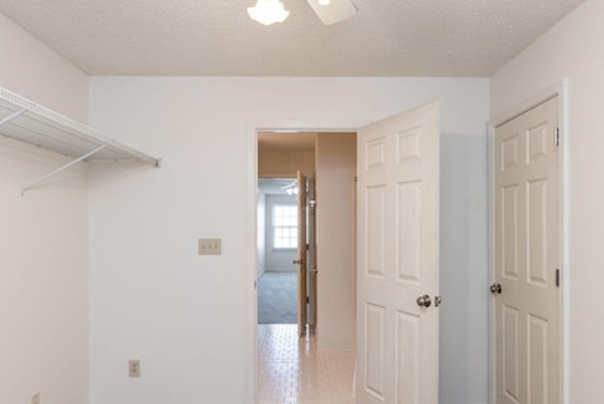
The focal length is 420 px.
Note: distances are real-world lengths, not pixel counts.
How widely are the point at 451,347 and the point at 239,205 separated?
1774 mm

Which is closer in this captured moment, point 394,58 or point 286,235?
point 394,58

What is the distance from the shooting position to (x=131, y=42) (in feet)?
7.98

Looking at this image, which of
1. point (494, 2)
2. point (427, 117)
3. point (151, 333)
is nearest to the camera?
point (494, 2)

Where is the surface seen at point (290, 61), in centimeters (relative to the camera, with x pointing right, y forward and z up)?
(-7, 271, 88)

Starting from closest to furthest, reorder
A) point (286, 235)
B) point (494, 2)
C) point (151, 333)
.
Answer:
point (494, 2) < point (151, 333) < point (286, 235)

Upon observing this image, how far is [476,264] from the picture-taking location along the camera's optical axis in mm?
2891

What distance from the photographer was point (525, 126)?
247cm

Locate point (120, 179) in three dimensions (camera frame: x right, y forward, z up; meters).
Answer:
(-1.26, 2.96, 0.15)

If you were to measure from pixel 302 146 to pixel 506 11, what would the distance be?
392cm

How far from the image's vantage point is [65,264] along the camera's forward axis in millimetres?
2649

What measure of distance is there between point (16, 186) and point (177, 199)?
964 millimetres

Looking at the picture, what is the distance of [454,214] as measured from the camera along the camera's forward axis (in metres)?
2.93

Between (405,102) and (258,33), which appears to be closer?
(258,33)

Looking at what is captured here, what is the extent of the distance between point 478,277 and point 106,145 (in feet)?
8.15

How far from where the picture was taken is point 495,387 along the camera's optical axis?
2.76 m

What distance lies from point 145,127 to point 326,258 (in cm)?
241

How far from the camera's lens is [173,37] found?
7.78ft

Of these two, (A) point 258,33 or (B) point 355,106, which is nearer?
(A) point 258,33

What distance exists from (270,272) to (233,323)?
914cm

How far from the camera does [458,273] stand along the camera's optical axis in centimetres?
289

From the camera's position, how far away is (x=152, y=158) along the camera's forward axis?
9.45ft

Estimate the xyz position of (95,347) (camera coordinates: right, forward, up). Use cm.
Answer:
(-143, 290, -101)
